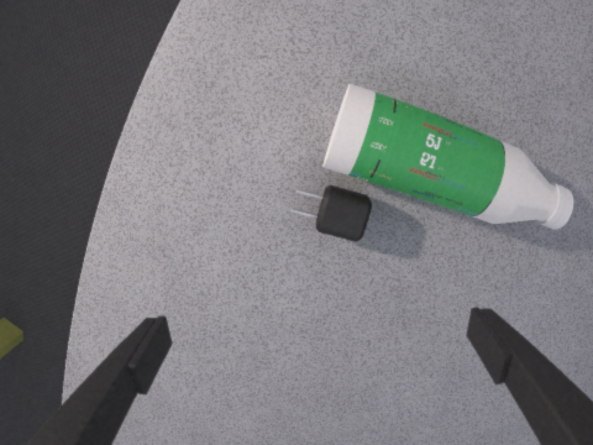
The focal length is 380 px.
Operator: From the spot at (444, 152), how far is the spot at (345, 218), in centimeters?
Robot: 7.1
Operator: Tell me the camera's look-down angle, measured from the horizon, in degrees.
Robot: 76
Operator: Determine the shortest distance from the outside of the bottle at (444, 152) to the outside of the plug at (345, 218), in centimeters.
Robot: 1.1
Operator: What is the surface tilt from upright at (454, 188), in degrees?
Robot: 60
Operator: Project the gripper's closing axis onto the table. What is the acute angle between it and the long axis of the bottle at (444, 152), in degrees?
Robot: 18
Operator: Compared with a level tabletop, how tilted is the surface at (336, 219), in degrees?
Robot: 1
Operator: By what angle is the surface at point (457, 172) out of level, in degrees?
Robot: 8
